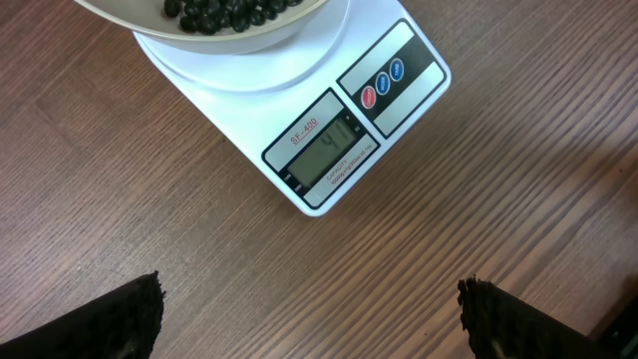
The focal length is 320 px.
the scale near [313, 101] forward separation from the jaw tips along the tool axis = 15 centimetres
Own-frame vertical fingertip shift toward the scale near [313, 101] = Up
